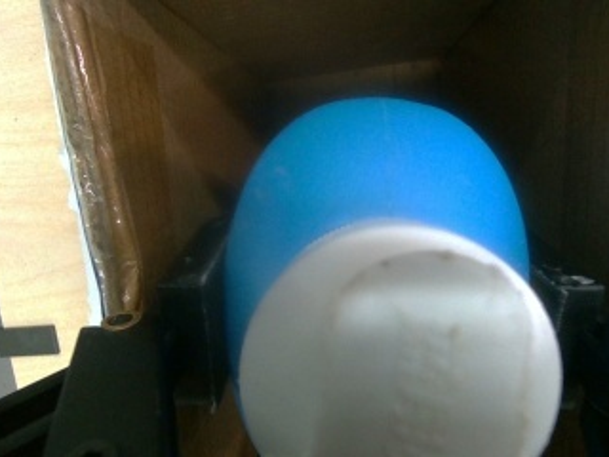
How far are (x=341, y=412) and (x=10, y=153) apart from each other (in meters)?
0.295

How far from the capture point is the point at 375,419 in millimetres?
60

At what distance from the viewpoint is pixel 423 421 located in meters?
0.060

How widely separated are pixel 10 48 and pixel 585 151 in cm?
30.9

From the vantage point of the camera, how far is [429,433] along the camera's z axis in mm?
60

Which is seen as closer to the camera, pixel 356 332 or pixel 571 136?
pixel 356 332

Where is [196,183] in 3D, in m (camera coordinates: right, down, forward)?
(-0.025, -0.011, 0.098)

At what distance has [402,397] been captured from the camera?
2.35 inches

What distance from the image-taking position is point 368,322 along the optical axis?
0.195ft

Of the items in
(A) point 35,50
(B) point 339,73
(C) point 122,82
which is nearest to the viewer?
(C) point 122,82

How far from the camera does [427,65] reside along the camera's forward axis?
20.4cm

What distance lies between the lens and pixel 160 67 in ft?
0.310

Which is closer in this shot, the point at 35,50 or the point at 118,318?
the point at 118,318

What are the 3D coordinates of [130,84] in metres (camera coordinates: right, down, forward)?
(-0.034, -0.028, 0.082)

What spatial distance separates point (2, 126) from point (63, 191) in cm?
5.5

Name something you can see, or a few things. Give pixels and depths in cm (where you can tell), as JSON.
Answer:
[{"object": "blue bottle", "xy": [381, 191]}, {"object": "fat white cap", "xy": [400, 347], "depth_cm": 5.9}]

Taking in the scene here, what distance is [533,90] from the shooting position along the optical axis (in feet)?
0.362
